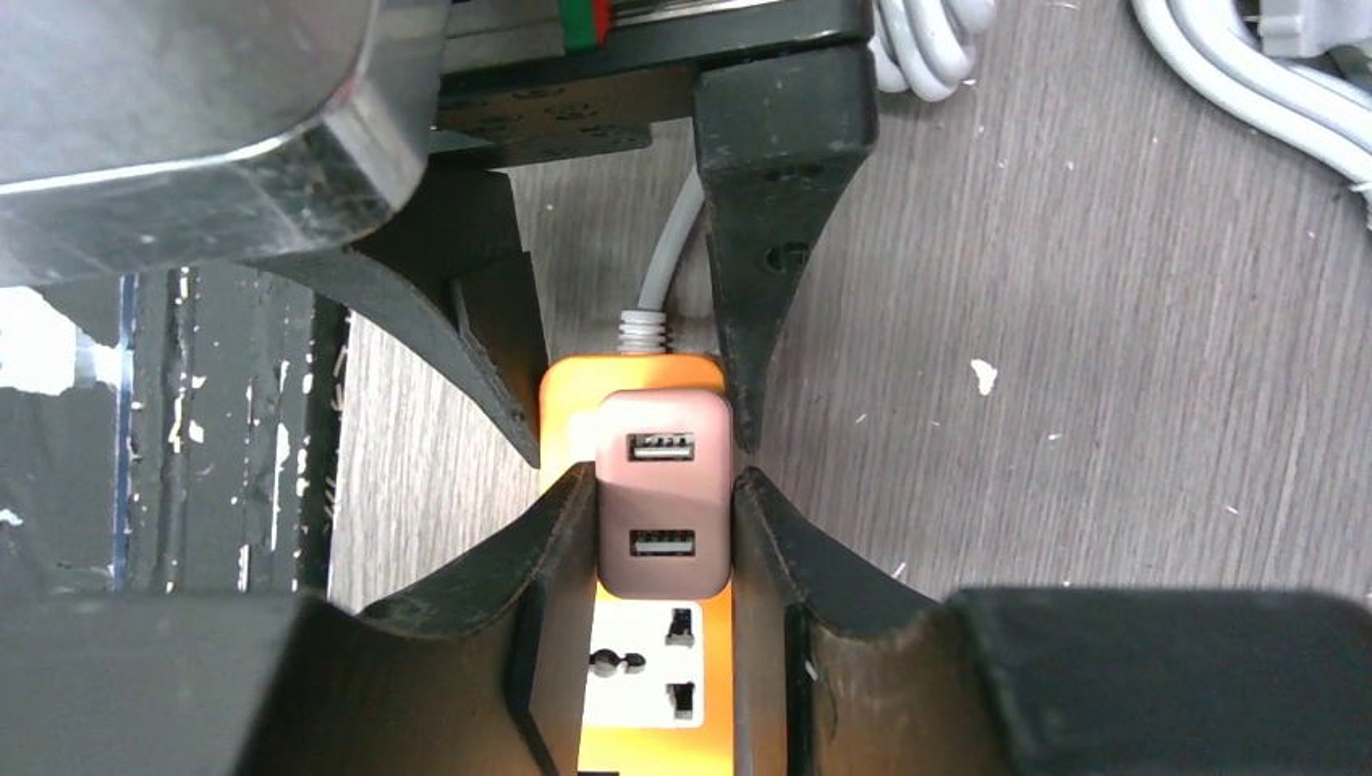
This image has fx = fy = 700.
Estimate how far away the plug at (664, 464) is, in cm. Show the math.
Physical size ≈ 3.9 cm
Edge pixels: (664, 390), (664, 598)
Size in pixels = 598 − 390 = 208 px
Depth = focal length × physical size ÷ size in pixels = 700 × 3.9 ÷ 208 = 13.1 cm
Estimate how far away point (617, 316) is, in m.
0.21
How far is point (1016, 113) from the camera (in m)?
0.20
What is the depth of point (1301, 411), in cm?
19.7
